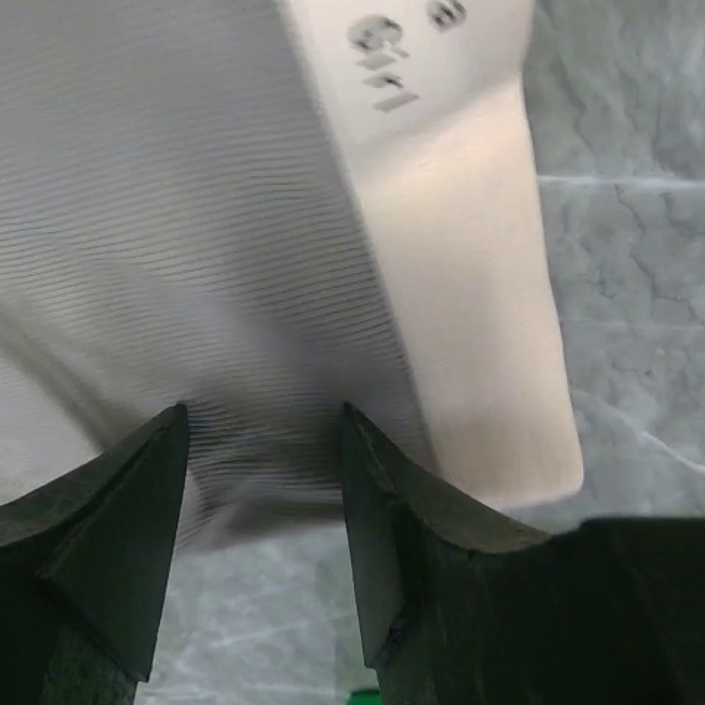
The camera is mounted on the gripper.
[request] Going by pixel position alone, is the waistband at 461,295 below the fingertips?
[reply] No.
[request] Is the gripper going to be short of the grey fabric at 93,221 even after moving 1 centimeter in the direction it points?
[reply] yes
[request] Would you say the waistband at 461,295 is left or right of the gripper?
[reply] In the photo, the waistband at 461,295 is found to the right of the gripper.
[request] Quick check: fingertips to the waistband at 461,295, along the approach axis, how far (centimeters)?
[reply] Depth-wise, along the approach, the waistband at 461,295 lies in front of the fingers by 1.6 centimeters.
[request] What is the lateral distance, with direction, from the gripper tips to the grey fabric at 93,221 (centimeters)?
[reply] The off-center distance of the grey fabric at 93,221 from the gripper centerline is 3.9 centimeters left.
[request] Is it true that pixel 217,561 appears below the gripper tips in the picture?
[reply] Yes.
